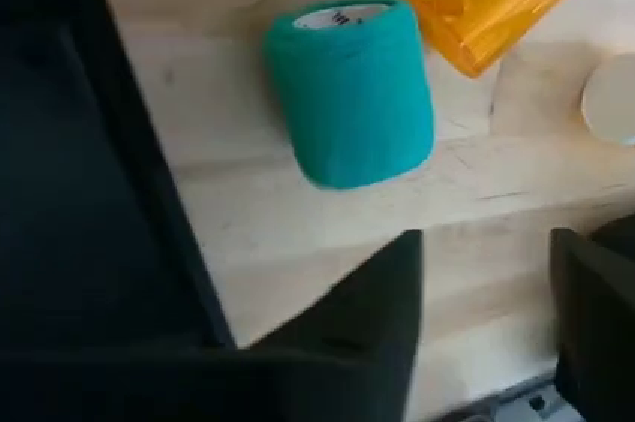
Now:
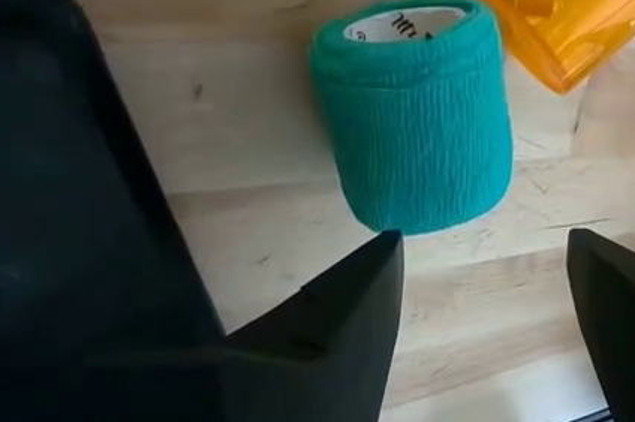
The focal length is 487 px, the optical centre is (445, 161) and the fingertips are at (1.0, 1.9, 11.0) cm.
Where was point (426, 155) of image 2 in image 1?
[362, 118]
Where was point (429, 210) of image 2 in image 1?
[365, 167]
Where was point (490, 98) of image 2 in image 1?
[411, 69]
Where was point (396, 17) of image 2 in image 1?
[334, 13]
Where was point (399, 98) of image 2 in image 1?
[338, 69]
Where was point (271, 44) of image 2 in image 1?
[230, 38]
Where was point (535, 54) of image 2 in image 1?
[451, 46]
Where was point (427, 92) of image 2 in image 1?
[361, 63]
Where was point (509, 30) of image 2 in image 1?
[430, 27]
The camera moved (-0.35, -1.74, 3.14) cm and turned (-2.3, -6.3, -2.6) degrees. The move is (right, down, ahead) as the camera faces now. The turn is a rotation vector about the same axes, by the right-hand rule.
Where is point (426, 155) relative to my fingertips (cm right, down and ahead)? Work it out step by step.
Same point in image 1: (362, 118)
Lens distortion: small
Corrected for the turn = (362, 118) rotated by (2.3, 6.3, 2.6) degrees = (418, 96)
Parallax in y = 96 - 155 = -59 px
Pixels from centre = 96 - 161 = -65 px
Depth = (focal length * move down - pixels from centre * move ahead) / parallax = (487 * (-1.74) - (-65) * 3.14) / (-59) = (-847.38 - (-204.1)) / (-59) = -643.28 / (-59) = 10.9 cm
Right of the camera = (x - centre x) * depth / focal length = (426 - 445) * 10.9 / 487 = -0.4 cm
Down from the camera = (y - centre y) * depth / focal length = (155 - 161) * 10.9 / 487 = -0.1 cm
From the fingertips = (right, down, depth) - fingertips = (-0.4, -0.1, 10.9) - (1.0, 1.9, 11.0) = (-1.4, -2.0, -0.1) cm
Between the fingers? no
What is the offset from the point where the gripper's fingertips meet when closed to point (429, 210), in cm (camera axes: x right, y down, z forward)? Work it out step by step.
Same point in image 1: (365, 167)
Lens distortion: small
Corrected for the turn = (365, 167) rotated by (2.3, 6.3, 2.6) degrees = (419, 145)
Parallax in y = 145 - 210 = -65 px
Pixels from centre = 145 - 161 = -16 px
Depth = (focal length * move down - pixels from centre * move ahead) / parallax = (487 * (-1.74) - (-16) * 3.14) / (-65) = (-847.38 - (-50.24)) / (-65) = -797.14 / (-65) = 12.3 cm
Right of the camera = (x - centre x) * depth / focal length = (429 - 445) * 12.3 / 487 = -0.4 cm
Down from the camera = (y - centre y) * depth / focal length = (210 - 161) * 12.3 / 487 = 1.2 cm
From the fingertips = (right, down, depth) - fingertips = (-0.4, 1.2, 12.3) - (1.0, 1.9, 11.0) = (-1.4, -0.7, 1.3) cm
Between the fingers? maybe
